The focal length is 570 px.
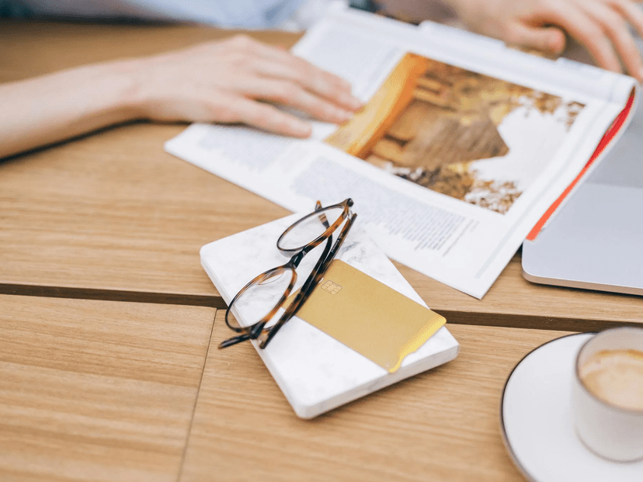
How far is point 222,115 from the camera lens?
2.38ft

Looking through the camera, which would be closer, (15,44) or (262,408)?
(262,408)

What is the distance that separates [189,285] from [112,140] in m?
0.28

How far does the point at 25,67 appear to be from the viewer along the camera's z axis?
86cm

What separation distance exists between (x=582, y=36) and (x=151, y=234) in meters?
0.61

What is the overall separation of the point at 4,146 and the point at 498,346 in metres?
0.59

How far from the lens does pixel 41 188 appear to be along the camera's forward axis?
26.4 inches

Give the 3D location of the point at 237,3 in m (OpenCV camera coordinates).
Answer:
(-0.15, -0.42, 1.04)

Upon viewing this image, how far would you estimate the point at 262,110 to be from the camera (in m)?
0.71

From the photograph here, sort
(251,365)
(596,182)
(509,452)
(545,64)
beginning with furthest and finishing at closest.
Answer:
(545,64) > (596,182) > (251,365) > (509,452)

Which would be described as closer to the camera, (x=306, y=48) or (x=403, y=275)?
(x=403, y=275)

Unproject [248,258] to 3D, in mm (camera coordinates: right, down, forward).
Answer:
(-67, 16, 532)

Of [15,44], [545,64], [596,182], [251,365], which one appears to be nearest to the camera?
[251,365]

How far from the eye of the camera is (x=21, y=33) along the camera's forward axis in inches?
36.8

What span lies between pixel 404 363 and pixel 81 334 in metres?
0.29

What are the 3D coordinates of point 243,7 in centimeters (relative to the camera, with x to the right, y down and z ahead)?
(-14, -42, 104)

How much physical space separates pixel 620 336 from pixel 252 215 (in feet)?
1.25

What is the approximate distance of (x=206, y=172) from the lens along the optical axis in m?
0.68

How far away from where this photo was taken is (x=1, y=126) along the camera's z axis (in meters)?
0.67

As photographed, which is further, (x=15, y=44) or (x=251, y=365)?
(x=15, y=44)

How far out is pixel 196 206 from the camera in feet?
2.09

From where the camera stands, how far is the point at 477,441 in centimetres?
42

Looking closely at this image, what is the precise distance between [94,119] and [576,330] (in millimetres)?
596
